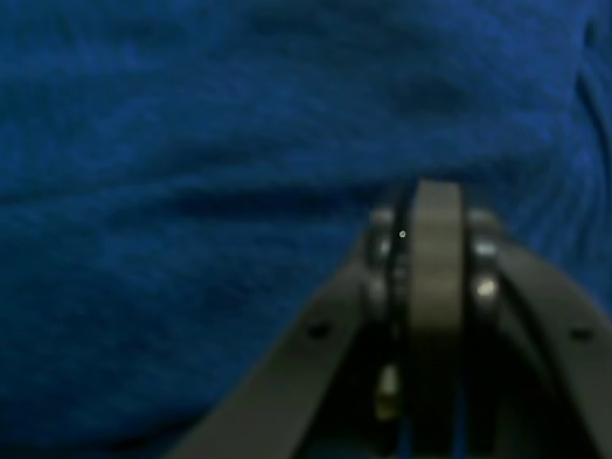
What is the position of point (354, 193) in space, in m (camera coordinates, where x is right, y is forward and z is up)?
(0.013, 0.168, 0.009)

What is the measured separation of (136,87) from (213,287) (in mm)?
54

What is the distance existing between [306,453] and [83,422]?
0.396 ft

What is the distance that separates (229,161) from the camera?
0.17 metres

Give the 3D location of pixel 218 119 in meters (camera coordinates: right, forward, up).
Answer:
(-0.020, 0.173, 0.027)

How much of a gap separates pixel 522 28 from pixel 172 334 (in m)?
0.12

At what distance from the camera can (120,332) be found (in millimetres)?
171

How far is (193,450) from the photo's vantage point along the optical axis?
2.66 inches

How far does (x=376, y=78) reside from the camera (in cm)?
16.9

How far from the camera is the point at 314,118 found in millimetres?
170

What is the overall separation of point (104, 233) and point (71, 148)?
0.02m

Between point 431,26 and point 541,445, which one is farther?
point 431,26

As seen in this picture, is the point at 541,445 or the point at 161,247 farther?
the point at 161,247

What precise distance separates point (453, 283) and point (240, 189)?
0.09 metres

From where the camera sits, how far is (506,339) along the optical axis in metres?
0.09

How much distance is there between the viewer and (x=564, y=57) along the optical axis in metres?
0.16

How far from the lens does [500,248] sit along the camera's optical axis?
98 millimetres

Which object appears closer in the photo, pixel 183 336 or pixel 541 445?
pixel 541 445

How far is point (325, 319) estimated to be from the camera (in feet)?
0.29

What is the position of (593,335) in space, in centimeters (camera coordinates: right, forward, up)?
(3.7, 7.7, -1.4)
